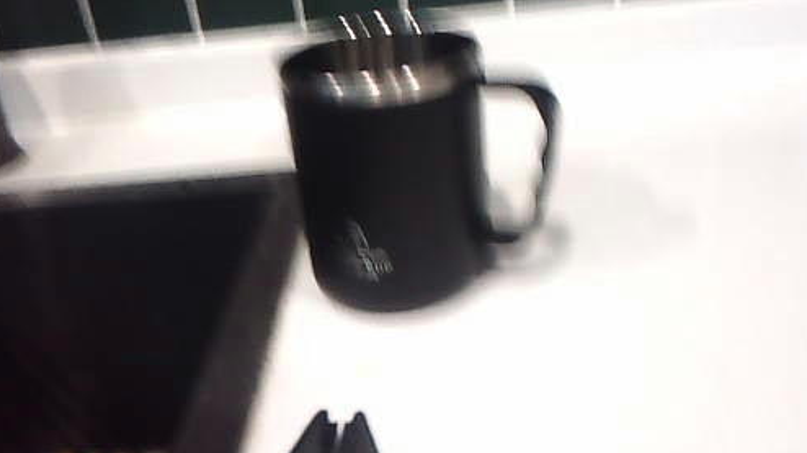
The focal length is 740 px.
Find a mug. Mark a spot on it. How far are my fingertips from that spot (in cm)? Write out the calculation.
Where the fingertips would meet: at (348, 442), depth ~ 9.6 cm
Mug: at (384, 105), depth ~ 27.1 cm
Ahead = object depth - fingertip depth = 27.1 - 9.6 = 17.5 cm
Right of the fingertips ~ -0.3 cm
Down from the fingertips ~ -5.5 cm
Total distance = sqrt(ahead**2 + right**2 + down**2) = sqrt(17.5**2 + (-0.3)**2 + (-5.5)**2) = 18.3 cm
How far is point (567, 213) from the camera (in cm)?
38.2
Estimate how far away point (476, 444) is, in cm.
25.2
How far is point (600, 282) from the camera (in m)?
0.33
